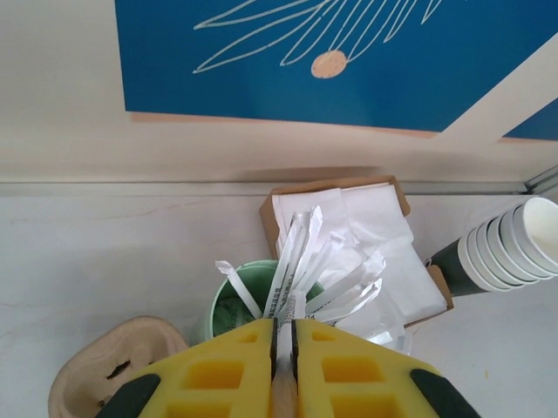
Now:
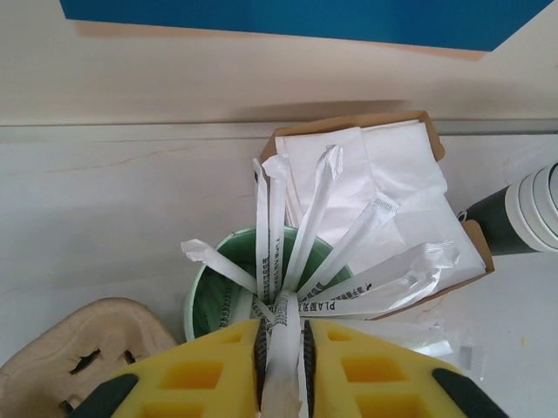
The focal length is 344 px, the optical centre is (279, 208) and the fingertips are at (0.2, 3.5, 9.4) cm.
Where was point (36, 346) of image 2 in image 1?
[91, 348]
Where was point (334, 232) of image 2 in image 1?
[322, 273]
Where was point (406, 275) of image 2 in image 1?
[358, 284]
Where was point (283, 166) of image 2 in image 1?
[278, 218]
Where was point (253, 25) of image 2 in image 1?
[259, 114]
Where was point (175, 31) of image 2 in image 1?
[202, 119]
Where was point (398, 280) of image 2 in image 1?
[353, 288]
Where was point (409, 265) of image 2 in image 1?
[360, 279]
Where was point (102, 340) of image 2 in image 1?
[132, 352]
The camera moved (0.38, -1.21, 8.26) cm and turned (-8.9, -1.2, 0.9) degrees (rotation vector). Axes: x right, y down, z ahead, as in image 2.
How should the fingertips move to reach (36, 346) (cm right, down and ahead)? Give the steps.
Same point in image 1: (91, 348)
Lens distortion: small
Corrected for the turn = (91, 348) rotated by (8.9, 1.2, -0.9) degrees = (111, 290)
Parallax in x = 111 - 36 = 75 px
Pixels from centre = 111 - 279 = -168 px
Depth = (focal length * move right - pixels from centre * move ahead) / parallax = (344 * 0.38 - (-168) * 8.26) / 75 = (130.72 - (-1387.68)) / 75 = 1518.4 / 75 = 20.2 cm
Right of the camera ≈ -14.5 cm
Down from the camera ≈ 8.2 cm
Offset = (right, down, depth) - fingertips = (-14.5, 8.2, 20.2) - (0.2, 3.5, 9.4) = (-14.7, 4.7, 10.8) cm
Between the fingers? no
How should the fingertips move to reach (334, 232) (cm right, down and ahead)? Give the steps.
Same point in image 1: (322, 273)
Lens distortion: small
Corrected for the turn = (322, 273) rotated by (8.9, 1.2, -0.9) degrees = (329, 218)
Parallax in y = 218 - 232 = -14 px
Pixels from centre = 218 - 208 = 10 px
Depth = (focal length * move down - pixels from centre * move ahead) / parallax = (344 * (-1.21) - 10 * 8.26) / (-14) = (-416.24 - 82.6) / (-14) = -498.84 / (-14) = 35.6 cm
Right of the camera = (x - centre x) * depth / focal length = (334 - 279) * 35.6 / 344 = 5.7 cm
Down from the camera = (y - centre y) * depth / focal length = (232 - 208) * 35.6 / 344 = 2.5 cm
Offset = (right, down, depth) - fingertips = (5.7, 2.5, 35.6) - (0.2, 3.5, 9.4) = (5.5, -1.0, 26.2) cm
Between the fingers? no
